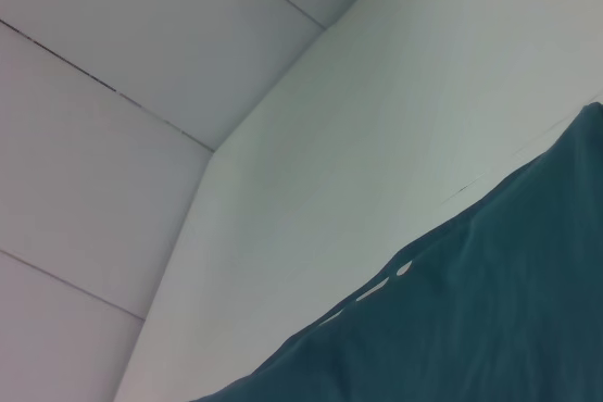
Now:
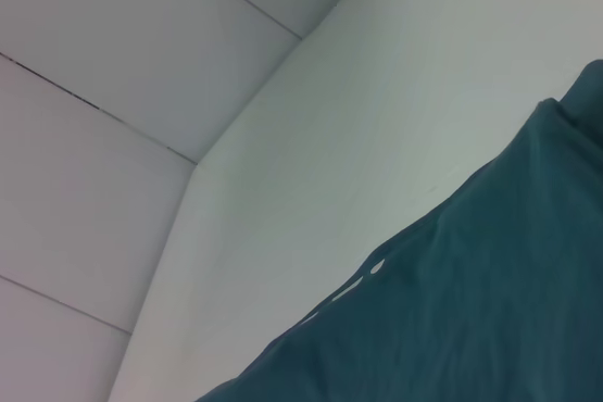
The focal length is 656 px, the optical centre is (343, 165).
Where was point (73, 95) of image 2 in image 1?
[92, 79]
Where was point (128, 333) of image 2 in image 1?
[141, 319]
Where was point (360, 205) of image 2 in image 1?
[385, 203]
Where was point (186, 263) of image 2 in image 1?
[202, 252]
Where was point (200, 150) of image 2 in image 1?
[217, 138]
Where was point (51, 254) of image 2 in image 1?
[67, 239]
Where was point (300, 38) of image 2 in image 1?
[323, 28]
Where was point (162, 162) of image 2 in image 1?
[179, 149]
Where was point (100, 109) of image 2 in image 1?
[119, 94]
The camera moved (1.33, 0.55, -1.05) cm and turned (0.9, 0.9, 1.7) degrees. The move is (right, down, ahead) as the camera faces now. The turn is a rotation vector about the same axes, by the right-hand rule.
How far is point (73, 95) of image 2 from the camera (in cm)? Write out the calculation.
Match in image 1: (92, 79)
Lens distortion: small
Corrected for the turn = (92, 79) rotated by (-0.9, -0.9, -1.7) degrees = (78, 97)
Shift in x = 78 − 73 = 5 px, too small to triangulate
Estimated depth ≈ 120.8 cm
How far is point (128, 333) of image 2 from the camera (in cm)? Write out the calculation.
Match in image 1: (141, 319)
Lens distortion: small
Corrected for the turn = (141, 319) rotated by (-0.9, -0.9, -1.7) degrees = (134, 337)
Shift in x = 134 − 128 = 6 px, too small to triangulate
Estimated depth ≈ 106.1 cm
